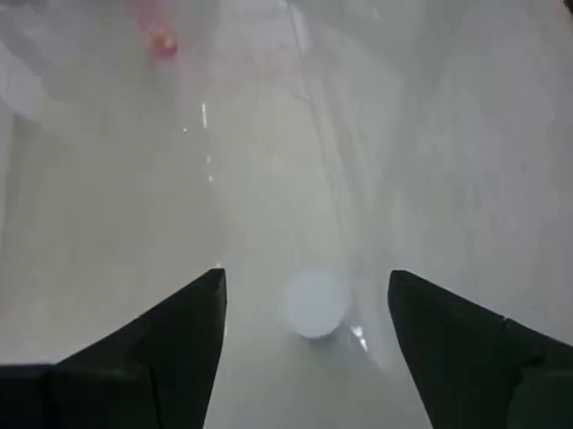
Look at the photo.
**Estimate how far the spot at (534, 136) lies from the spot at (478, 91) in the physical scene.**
It comes to 4.3cm.

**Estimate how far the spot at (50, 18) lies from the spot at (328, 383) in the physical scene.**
It comes to 34.5cm.

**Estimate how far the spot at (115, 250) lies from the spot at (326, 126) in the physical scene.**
It comes to 15.0cm.

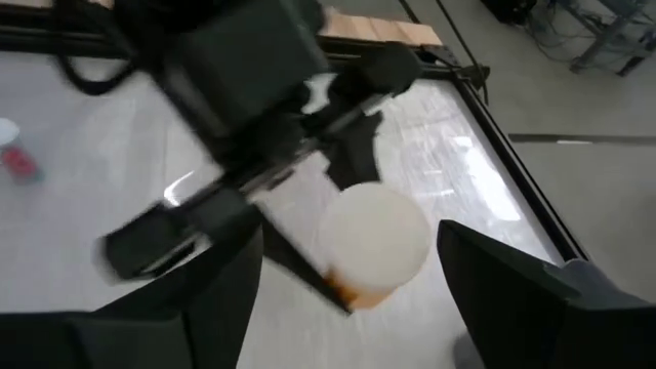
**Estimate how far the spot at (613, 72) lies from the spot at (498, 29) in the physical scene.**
It comes to 110.0cm.

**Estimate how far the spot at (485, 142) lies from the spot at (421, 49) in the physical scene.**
It comes to 20.8cm.

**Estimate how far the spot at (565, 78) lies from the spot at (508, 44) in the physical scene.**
It comes to 51.7cm.

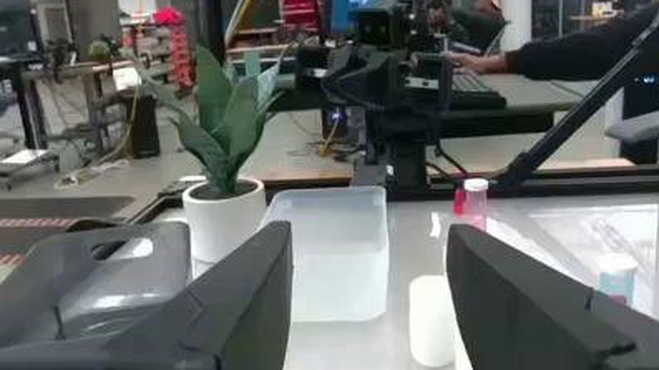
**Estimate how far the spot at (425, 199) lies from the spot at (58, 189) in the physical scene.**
It comes to 295.1cm.

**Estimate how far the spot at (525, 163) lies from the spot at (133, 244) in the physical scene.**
It comes to 44.1cm.

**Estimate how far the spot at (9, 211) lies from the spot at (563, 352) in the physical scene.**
It comes to 328.2cm.

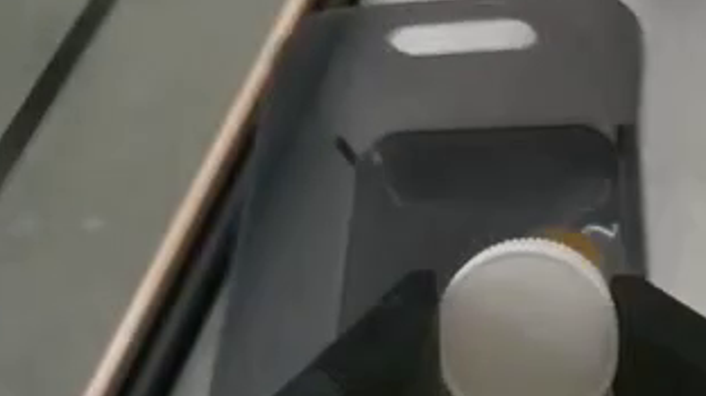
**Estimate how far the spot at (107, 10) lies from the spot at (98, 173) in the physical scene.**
It comes to 43.0cm.

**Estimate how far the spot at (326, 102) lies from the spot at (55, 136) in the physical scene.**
It comes to 150.8cm.

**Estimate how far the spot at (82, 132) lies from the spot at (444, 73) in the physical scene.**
It comes to 148.2cm.

